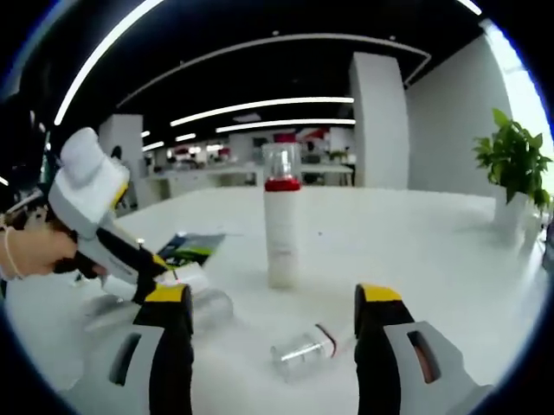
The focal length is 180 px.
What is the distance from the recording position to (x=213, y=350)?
124 millimetres

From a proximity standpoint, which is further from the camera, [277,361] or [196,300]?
[196,300]

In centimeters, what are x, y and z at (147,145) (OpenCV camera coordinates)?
(-348.7, -168.6, 396.5)

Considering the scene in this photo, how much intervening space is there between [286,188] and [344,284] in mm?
147

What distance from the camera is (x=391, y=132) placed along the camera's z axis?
6.526 ft

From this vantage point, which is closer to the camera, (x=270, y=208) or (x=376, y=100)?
(x=270, y=208)

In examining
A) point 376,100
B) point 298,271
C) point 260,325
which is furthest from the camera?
point 376,100

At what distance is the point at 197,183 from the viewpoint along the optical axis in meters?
2.62

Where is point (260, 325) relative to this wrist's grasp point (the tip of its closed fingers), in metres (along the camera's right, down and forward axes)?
(-0.026, 0.066, 0.032)

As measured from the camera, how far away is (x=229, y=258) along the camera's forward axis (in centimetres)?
29.8

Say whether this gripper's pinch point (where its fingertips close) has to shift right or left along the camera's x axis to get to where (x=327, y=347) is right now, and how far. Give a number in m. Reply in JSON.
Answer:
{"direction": "right", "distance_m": 0.029}

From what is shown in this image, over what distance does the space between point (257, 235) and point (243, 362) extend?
28.3cm

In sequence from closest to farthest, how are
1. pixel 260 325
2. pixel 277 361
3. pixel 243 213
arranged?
pixel 277 361
pixel 260 325
pixel 243 213

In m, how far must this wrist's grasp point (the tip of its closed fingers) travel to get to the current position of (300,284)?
0.11

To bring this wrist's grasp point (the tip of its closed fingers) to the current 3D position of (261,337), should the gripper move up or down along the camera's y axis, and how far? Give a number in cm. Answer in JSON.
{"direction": "down", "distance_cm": 7.0}

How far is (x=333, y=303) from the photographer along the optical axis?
183mm

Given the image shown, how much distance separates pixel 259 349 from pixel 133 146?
478.3 cm

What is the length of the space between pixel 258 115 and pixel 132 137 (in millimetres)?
3269

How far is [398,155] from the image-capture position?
2.03m

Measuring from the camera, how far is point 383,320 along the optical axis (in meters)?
0.06

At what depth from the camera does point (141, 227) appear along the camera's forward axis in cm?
44.1

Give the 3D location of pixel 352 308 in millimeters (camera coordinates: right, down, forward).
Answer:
(87, 113, 170)

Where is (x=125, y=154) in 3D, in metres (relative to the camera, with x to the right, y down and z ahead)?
(-3.389, -1.202, 3.046)

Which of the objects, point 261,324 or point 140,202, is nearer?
point 261,324

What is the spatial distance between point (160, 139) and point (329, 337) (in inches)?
210.74

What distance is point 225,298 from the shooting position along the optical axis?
200 millimetres

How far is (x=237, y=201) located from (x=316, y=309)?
569 millimetres
